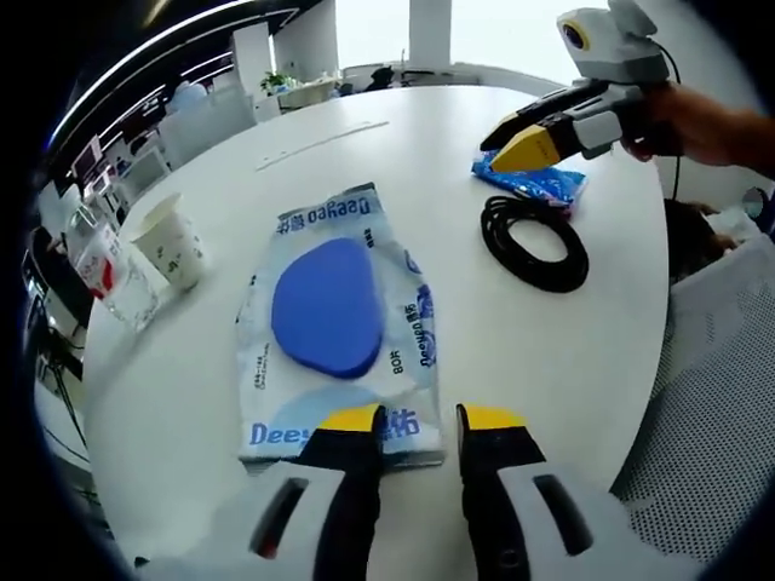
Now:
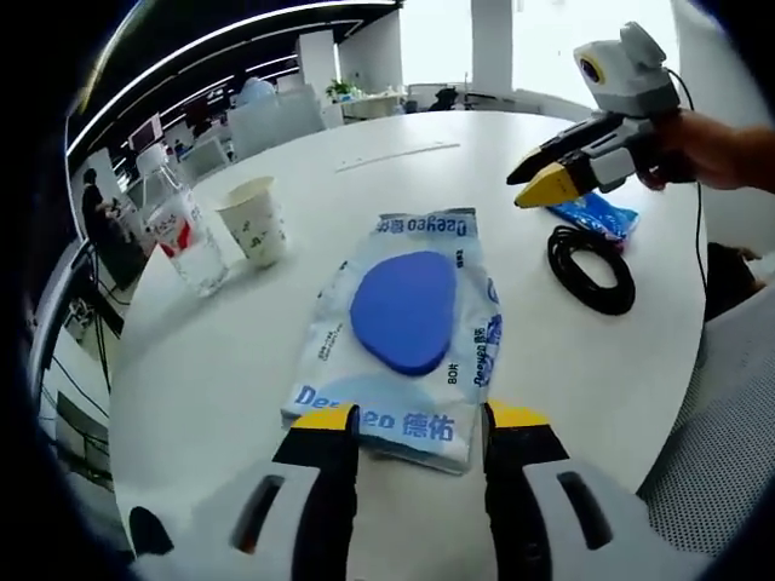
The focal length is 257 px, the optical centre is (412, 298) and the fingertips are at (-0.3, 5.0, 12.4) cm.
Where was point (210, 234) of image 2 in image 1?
[133, 265]
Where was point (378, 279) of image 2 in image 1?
[291, 283]
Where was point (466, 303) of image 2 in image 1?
[388, 283]
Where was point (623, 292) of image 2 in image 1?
[575, 264]
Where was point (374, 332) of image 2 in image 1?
[302, 342]
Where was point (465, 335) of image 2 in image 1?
[396, 317]
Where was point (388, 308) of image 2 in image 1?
[309, 312]
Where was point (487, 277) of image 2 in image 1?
[403, 250]
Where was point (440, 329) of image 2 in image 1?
[368, 319]
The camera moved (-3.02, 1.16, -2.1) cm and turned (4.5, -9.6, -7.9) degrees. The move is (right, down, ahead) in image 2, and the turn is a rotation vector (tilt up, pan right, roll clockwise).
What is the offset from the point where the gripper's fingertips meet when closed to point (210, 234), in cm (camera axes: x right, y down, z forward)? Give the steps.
In image 1: (133, 265)
Lens distortion: too large to triangulate
Depth ≈ 20.2 cm
Right of the camera ≈ -21.4 cm
Down from the camera ≈ -6.8 cm
Offset = (right, down, depth) - fingertips = (-21.4, -6.8, 20.2) - (-0.3, 5.0, 12.4) = (-21.1, -11.8, 7.8) cm
If I closed now, would that point be between the fingertips? no
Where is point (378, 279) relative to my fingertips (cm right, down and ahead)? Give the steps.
In image 1: (291, 283)
Lens distortion: too large to triangulate
Depth ≈ 20.3 cm
Right of the camera = (x - centre x) · depth / focal length = (378 - 412) · 20.3 / 257 = -2.7 cm
Down from the camera = (y - centre y) · depth / focal length = (279 - 298) · 20.3 / 257 = -1.5 cm
Offset = (right, down, depth) - fingertips = (-2.7, -1.5, 20.3) - (-0.3, 5.0, 12.4) = (-2.4, -6.5, 7.9) cm
If I closed now, would that point be between the fingertips? no
